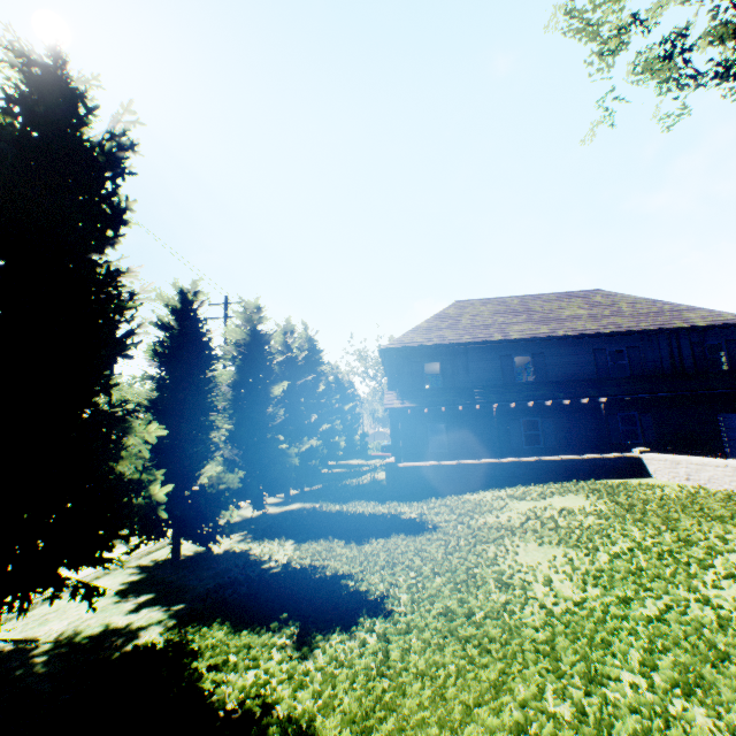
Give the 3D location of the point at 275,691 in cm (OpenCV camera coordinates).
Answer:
(-106, 371, 421)

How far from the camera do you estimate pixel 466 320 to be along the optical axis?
926 inches

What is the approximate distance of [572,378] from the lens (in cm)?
2014

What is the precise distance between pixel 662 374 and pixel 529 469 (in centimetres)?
1115

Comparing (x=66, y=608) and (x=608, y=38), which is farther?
(x=608, y=38)

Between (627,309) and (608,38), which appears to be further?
(627,309)

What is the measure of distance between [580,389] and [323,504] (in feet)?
47.0

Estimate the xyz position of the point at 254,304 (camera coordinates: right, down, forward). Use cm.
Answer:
(-560, -315, 1819)

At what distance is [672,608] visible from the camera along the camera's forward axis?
4535 millimetres

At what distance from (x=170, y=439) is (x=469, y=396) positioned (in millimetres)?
14243

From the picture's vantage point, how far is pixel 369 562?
317 inches

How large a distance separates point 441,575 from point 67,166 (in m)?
11.0

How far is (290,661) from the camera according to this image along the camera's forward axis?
482cm

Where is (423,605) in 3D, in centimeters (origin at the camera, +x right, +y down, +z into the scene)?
(84, 358, 555)

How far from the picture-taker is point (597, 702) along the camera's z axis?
3072 mm

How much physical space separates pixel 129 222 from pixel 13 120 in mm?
2558

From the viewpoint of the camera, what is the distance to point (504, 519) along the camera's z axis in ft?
32.7

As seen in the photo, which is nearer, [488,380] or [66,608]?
[66,608]

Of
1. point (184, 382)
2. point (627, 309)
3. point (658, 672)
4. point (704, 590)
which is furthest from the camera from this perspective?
point (627, 309)

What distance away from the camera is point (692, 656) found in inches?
142

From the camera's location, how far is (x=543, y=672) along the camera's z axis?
363 centimetres

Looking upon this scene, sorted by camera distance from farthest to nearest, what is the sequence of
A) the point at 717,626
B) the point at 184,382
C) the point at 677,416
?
1. the point at 677,416
2. the point at 184,382
3. the point at 717,626

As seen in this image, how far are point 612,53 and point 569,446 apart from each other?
16.8 m
